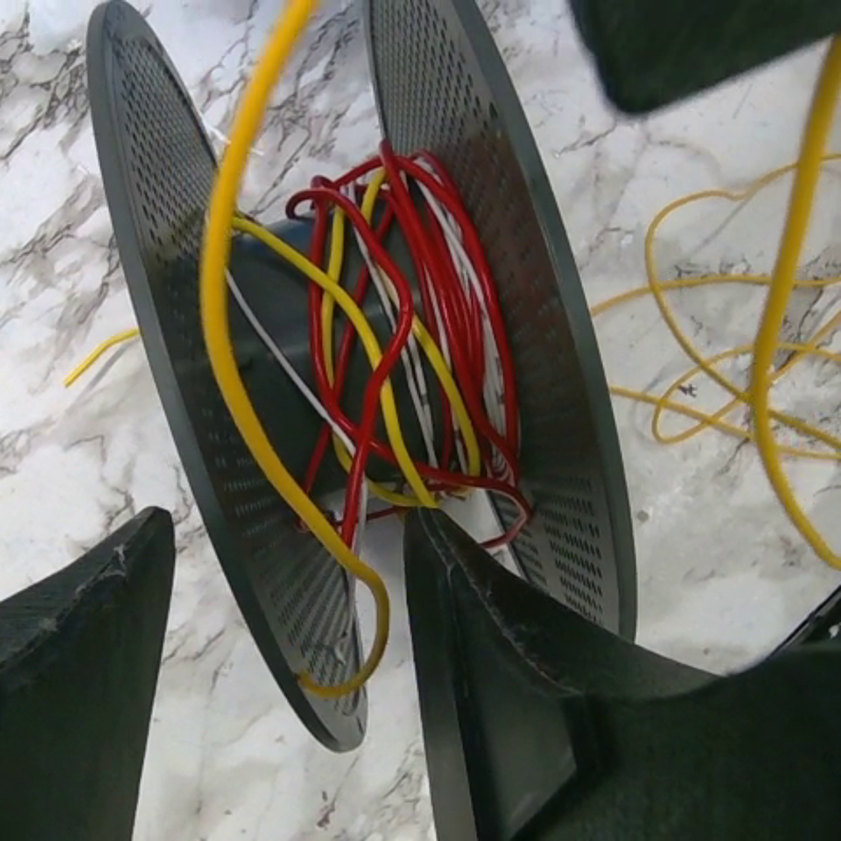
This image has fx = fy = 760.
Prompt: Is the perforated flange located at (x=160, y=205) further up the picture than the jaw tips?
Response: Yes.

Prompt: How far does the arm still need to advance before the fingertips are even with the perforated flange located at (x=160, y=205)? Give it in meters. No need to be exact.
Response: About 0.04 m.

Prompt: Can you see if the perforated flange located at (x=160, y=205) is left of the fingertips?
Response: Yes.

